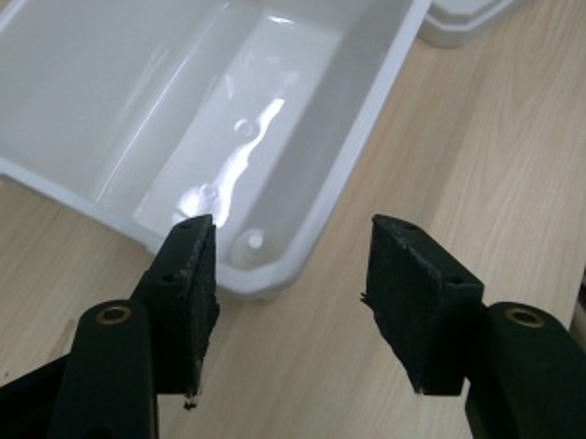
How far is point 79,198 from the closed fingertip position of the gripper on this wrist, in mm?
90

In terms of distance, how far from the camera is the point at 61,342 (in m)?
0.254

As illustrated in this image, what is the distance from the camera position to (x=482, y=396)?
7.0 centimetres

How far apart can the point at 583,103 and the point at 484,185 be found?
0.103 metres

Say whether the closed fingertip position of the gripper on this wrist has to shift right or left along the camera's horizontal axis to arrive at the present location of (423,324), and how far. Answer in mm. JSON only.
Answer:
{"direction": "right", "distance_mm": 26}

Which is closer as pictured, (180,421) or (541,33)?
(180,421)

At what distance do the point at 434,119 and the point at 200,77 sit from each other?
184mm

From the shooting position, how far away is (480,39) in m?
0.328

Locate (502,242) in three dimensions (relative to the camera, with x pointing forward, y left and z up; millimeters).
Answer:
(277, -139, -15)

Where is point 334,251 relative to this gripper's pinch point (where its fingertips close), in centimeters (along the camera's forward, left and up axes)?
(16.0, -2.8, -1.4)

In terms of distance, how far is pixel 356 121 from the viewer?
15.7 cm

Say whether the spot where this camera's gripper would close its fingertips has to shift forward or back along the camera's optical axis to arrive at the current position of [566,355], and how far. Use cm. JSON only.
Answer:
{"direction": "back", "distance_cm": 5.2}

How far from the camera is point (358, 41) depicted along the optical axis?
1.049ft

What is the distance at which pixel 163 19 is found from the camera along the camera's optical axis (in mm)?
288

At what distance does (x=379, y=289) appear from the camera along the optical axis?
0.327 feet

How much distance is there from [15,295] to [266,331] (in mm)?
179

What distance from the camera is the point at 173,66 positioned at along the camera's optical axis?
312 millimetres

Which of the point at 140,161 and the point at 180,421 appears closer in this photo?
the point at 180,421

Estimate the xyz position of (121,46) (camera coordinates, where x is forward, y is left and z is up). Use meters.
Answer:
(0.257, 0.115, 0.117)

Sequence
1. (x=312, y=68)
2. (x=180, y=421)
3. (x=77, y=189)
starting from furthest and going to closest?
(x=312, y=68) > (x=77, y=189) > (x=180, y=421)

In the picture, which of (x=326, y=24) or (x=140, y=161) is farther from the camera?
(x=326, y=24)

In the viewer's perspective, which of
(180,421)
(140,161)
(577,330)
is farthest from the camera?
(577,330)

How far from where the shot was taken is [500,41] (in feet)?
1.075

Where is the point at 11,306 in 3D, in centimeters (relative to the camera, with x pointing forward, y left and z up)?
(26.1, 19.7, -6.1)

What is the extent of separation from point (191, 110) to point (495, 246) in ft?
0.784

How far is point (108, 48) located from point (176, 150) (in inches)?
3.23

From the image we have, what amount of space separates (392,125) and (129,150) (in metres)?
0.200
